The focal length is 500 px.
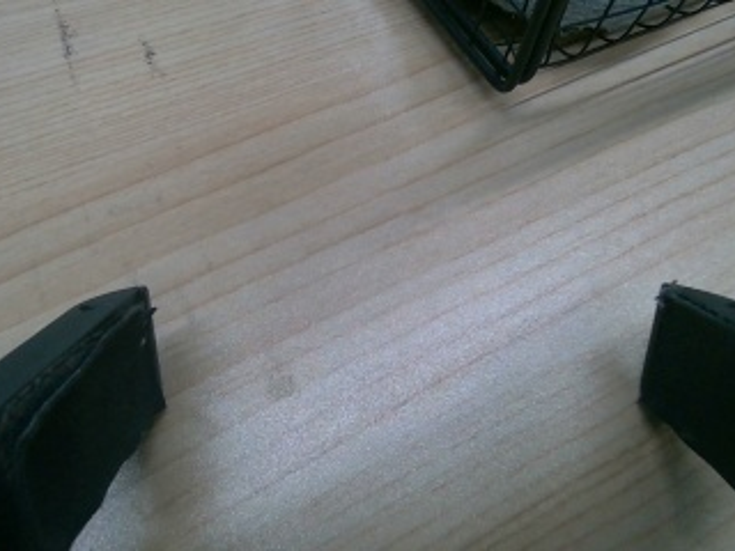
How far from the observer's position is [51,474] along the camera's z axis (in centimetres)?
5.8

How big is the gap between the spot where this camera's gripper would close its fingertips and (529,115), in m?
0.06

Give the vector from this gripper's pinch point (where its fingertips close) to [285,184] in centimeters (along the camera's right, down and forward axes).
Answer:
(-2.5, -3.0, 0.7)

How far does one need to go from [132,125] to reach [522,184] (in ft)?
0.33

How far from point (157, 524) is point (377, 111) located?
106mm

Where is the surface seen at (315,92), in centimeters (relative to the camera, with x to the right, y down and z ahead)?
(-1.4, -4.9, 13.3)

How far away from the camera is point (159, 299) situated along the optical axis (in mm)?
106

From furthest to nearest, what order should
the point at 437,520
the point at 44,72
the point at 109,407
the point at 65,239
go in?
the point at 44,72 > the point at 65,239 > the point at 437,520 > the point at 109,407

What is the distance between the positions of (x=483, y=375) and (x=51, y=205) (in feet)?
0.35

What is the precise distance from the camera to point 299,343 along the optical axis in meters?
0.10

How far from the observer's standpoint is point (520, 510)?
90 millimetres

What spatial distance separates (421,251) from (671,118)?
78 millimetres

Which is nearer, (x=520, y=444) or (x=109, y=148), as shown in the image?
(x=520, y=444)

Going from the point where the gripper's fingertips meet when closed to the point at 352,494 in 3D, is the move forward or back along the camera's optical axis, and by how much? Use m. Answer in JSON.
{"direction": "back", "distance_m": 0.023}

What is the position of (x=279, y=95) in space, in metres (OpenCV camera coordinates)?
(-0.024, -0.048, 0.133)

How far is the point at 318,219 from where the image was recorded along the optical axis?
0.12m

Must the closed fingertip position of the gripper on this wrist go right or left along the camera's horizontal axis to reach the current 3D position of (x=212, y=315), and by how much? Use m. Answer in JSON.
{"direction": "left", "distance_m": 0.038}

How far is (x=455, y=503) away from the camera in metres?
0.09

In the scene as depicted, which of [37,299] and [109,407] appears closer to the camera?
[109,407]

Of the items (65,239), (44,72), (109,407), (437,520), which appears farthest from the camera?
(44,72)

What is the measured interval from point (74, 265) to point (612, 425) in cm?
11.8

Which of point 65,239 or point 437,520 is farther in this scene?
point 65,239

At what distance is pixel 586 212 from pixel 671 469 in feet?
0.19

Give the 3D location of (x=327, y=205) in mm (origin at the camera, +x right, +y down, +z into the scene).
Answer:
(-10, -17, 118)

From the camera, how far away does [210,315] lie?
105 millimetres

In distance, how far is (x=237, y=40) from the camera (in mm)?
142

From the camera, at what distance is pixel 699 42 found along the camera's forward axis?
14.5cm
